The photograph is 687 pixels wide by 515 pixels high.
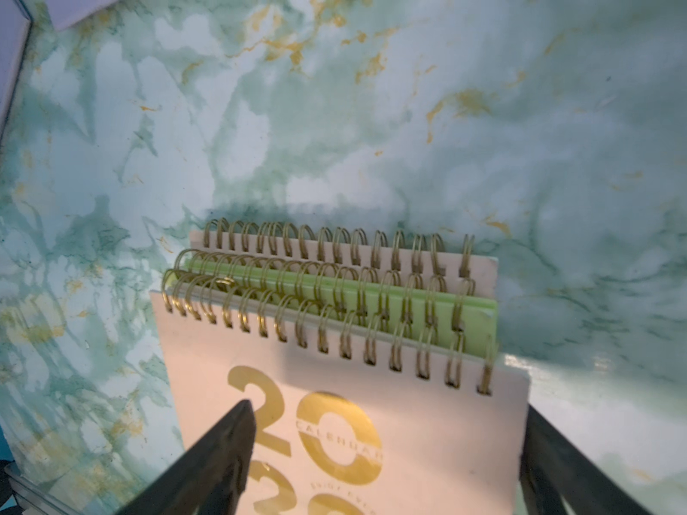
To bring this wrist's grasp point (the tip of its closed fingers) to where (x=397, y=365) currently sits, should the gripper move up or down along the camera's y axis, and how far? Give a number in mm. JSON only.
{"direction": "up", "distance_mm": 19}

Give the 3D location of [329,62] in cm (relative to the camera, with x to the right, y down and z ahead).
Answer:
(-0.5, -7.4, 11.7)

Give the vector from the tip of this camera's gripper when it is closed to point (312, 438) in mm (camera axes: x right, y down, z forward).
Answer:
(-22, 13, 13)

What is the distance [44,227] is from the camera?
25.6 cm

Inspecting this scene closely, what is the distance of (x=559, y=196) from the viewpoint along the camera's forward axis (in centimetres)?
9.0

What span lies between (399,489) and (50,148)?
0.29m

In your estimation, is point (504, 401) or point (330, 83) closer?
point (504, 401)

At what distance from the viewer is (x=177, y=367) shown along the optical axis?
0.14 m

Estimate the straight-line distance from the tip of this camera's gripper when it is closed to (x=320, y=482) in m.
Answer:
0.04

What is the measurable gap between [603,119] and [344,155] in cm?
9.0

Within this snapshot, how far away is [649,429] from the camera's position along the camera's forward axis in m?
0.09

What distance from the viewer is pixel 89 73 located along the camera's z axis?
0.610 ft

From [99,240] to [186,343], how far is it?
149 millimetres

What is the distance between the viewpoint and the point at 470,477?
0.271ft

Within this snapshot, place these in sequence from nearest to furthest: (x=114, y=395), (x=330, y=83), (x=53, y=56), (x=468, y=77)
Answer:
(x=468, y=77), (x=330, y=83), (x=53, y=56), (x=114, y=395)

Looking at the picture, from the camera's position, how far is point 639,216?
0.08 meters

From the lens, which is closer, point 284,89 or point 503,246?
point 503,246

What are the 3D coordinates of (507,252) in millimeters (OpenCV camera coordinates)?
(61, -2, 101)

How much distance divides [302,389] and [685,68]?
0.486 ft

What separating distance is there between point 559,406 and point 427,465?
0.197 feet

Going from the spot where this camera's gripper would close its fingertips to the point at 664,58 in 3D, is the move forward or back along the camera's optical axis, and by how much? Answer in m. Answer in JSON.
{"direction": "back", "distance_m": 0.024}

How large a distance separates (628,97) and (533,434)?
9.6 centimetres

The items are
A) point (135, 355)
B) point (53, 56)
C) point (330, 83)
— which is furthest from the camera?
point (135, 355)

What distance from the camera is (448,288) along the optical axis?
99mm

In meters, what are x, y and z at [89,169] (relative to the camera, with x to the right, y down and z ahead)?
(-0.166, -0.055, 0.209)

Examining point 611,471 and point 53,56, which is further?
point 53,56

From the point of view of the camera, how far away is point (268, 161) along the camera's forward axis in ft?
0.46
